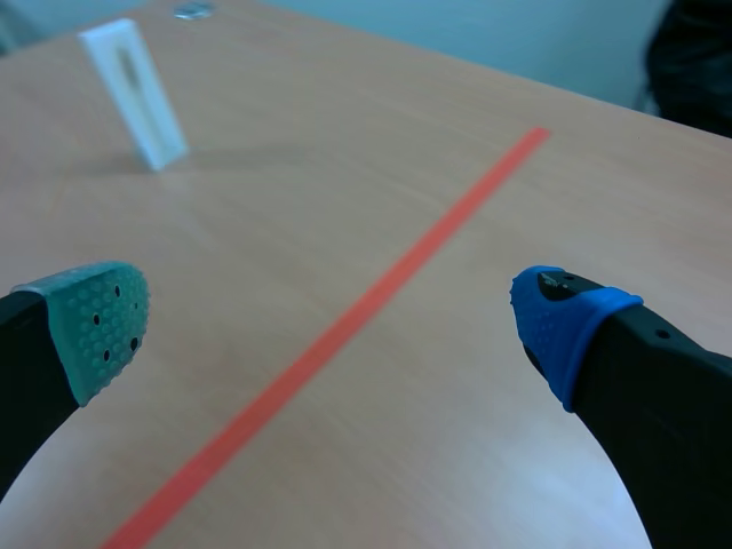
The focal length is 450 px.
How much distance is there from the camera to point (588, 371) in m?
0.088

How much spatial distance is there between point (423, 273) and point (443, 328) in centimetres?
5.7

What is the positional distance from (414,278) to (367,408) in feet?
0.398

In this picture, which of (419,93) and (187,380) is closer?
(187,380)

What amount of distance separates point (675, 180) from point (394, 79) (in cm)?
35.7

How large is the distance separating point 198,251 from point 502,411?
0.989 ft

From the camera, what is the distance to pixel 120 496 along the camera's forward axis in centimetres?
28.7

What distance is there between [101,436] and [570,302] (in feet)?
1.116

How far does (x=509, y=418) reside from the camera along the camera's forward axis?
0.304m

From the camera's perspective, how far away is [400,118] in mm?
539

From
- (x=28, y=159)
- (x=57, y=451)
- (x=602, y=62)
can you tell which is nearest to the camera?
(x=57, y=451)

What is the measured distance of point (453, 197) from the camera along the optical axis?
44.5 cm

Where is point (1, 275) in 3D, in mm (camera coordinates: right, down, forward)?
(-351, 3, 417)

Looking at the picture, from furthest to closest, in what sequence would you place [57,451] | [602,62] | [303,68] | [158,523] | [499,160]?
[602,62]
[303,68]
[499,160]
[57,451]
[158,523]

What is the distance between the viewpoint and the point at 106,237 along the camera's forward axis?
0.442m

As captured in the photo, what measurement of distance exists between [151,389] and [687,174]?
1.740 ft

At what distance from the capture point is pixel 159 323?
0.372 metres

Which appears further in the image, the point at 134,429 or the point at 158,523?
the point at 134,429

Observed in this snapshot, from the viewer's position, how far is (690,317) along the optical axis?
0.344 m

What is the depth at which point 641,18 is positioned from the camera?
2.797ft

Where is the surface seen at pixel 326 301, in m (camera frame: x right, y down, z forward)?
(-0.039, 0.024, 0.375)

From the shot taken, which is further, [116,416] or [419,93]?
[419,93]

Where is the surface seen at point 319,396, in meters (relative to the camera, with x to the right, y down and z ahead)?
(-0.038, 0.090, 0.323)
